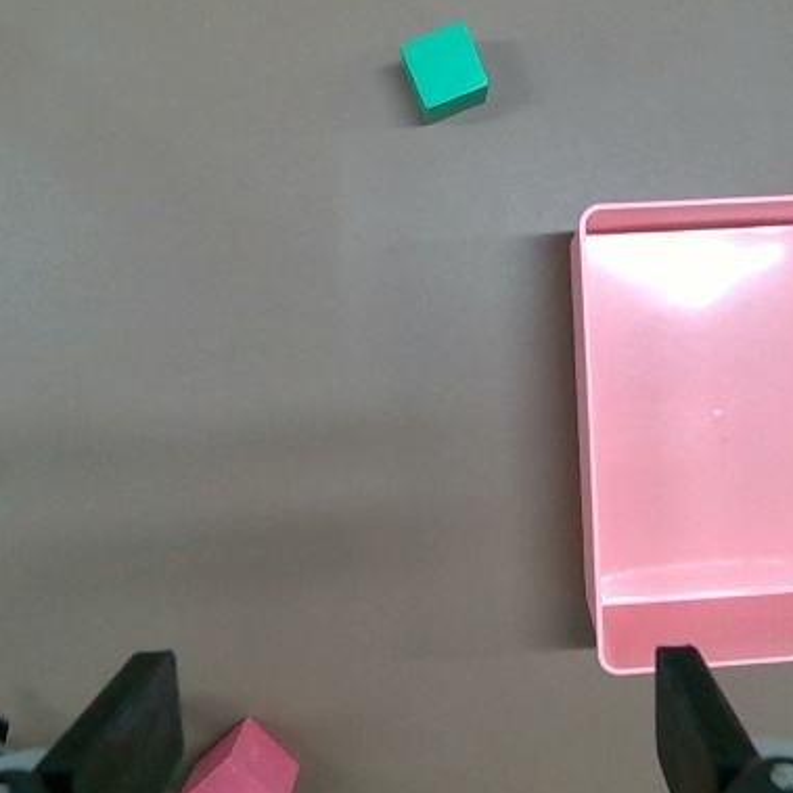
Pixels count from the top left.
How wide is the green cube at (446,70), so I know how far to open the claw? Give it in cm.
about 4.9 cm
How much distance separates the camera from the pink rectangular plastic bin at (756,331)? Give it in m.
about 0.639 m
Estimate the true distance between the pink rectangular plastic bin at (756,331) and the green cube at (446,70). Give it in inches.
about 12.2 in
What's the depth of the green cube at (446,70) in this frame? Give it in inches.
about 22.6 in
